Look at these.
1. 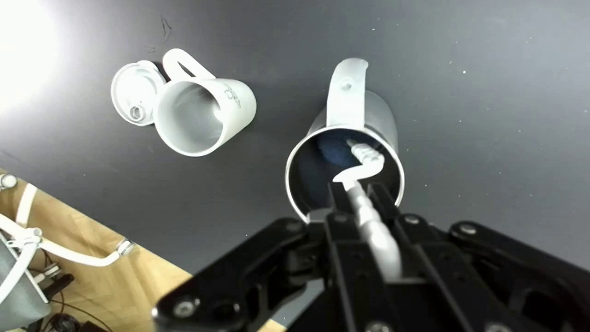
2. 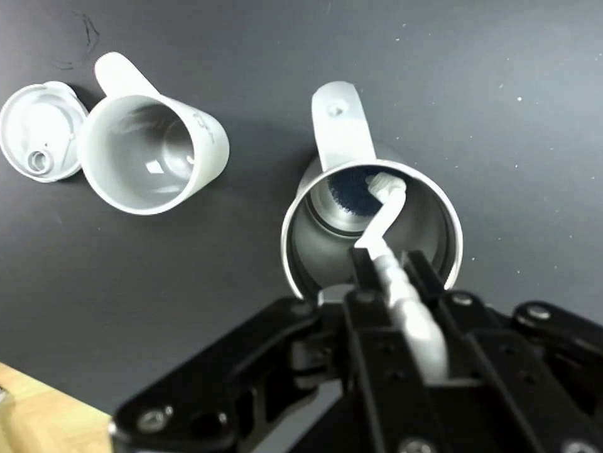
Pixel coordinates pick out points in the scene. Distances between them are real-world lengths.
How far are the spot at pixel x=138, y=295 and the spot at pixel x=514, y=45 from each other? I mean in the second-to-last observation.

Roughly 180.9 centimetres in a straight line.

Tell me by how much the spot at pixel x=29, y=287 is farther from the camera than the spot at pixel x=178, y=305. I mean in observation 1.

Something like 107.8 centimetres.

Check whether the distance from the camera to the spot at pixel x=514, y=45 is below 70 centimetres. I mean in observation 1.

yes

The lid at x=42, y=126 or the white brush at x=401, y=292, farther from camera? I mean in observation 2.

That would be the lid.

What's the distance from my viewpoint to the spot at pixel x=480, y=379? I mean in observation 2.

Its depth is about 9.7 centimetres.

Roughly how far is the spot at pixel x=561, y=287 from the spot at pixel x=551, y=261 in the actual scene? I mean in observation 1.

It comes to 1.2 centimetres.

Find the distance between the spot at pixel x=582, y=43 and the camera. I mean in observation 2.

Around 40.1 centimetres.

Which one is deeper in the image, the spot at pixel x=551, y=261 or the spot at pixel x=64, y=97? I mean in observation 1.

The spot at pixel x=64, y=97.

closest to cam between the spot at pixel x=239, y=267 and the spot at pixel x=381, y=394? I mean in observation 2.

Closer: the spot at pixel x=381, y=394

